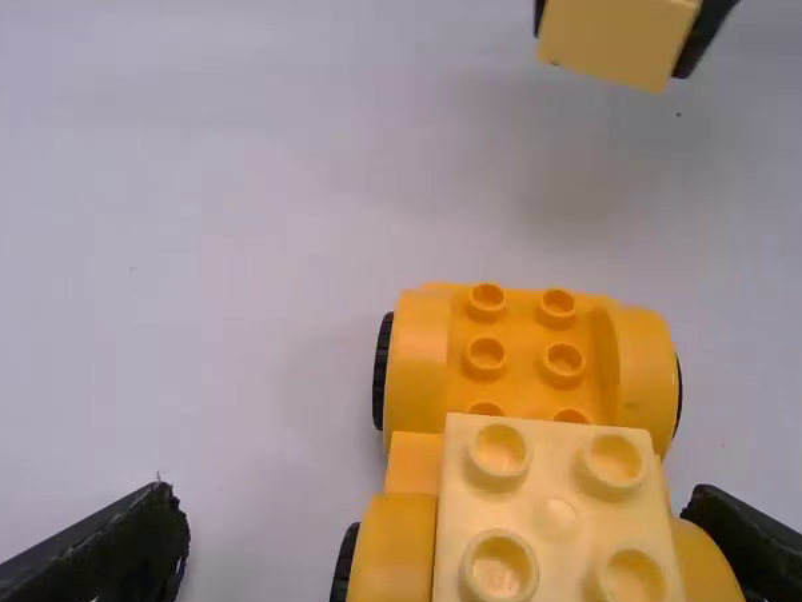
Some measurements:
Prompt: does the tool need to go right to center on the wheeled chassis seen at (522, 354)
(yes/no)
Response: yes

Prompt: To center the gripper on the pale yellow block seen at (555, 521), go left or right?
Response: Aligning the TCP with the pale yellow block seen at (555, 521) requires a shift to the right.

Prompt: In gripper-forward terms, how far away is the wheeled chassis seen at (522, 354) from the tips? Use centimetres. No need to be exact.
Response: The wheeled chassis seen at (522, 354) lies ahead of the gripper tips, along the gripper axis, by 3 centimetres.

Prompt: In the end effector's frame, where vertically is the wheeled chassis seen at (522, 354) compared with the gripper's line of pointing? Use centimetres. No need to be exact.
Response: In the tool frame, the wheeled chassis seen at (522, 354)'s up/down displacement from the approach line is 2 centimetres up.

